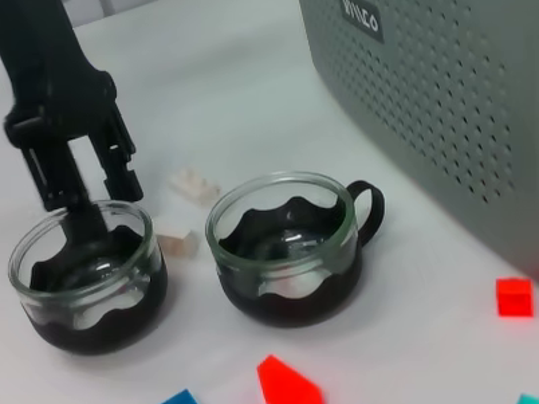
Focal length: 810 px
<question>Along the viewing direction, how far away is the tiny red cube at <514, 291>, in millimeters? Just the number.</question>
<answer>381</answer>
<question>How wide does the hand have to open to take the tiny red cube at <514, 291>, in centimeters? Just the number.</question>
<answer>1.5</answer>
